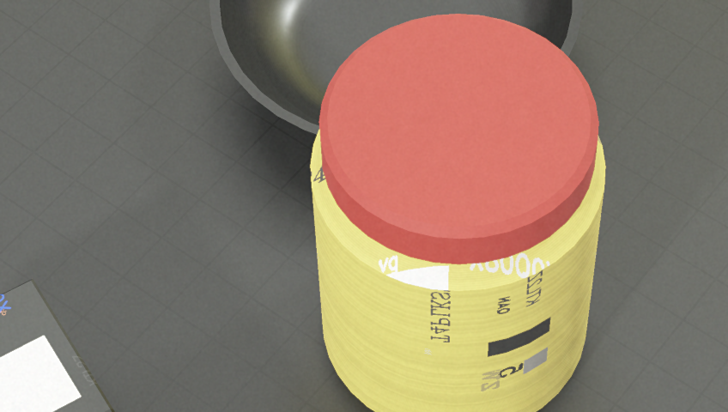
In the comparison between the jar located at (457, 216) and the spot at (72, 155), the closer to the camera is the jar located at (457, 216).
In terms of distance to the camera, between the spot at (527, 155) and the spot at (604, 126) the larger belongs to the spot at (604, 126).
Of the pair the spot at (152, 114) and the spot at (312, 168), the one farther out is the spot at (152, 114).
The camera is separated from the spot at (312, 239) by 594 millimeters.
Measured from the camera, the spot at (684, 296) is 580 millimeters away.
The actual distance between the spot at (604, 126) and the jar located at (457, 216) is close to 146 millimeters.
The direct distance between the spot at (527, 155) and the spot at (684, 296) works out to 112 millimeters.
